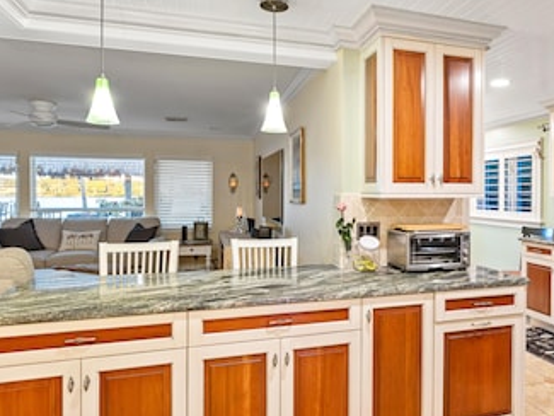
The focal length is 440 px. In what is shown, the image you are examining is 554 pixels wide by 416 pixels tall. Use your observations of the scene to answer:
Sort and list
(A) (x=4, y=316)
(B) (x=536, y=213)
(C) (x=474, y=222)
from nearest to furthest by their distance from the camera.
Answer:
(A) (x=4, y=316) → (B) (x=536, y=213) → (C) (x=474, y=222)

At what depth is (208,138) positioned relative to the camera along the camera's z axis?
8.29 meters

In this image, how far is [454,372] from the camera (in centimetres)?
222

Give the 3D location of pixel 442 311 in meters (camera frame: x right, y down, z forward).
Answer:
(0.88, 0.54, 2.21)

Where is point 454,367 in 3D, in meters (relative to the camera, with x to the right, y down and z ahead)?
(0.95, 0.84, 2.22)

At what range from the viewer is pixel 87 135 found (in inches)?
313

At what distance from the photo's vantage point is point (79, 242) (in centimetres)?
728

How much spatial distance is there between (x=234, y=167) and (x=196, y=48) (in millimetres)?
5394

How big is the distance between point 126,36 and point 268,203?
4430 mm

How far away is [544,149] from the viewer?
4947 mm

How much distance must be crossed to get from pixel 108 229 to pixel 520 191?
6.23 m

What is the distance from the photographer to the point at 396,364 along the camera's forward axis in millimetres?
2185

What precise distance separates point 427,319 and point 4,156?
25.2ft

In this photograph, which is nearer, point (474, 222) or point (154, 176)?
point (474, 222)

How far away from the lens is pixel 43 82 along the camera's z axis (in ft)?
15.7

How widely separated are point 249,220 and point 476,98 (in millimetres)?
5375

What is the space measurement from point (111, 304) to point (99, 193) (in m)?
6.56

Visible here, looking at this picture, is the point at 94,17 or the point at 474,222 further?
the point at 474,222

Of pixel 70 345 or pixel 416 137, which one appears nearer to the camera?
pixel 70 345

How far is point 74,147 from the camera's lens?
26.1 feet

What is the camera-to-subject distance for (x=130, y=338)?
198cm

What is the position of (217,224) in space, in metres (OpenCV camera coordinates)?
(-1.00, 0.29, 8.38)

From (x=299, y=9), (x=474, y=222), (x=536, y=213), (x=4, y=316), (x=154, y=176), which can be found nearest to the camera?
(x=4, y=316)
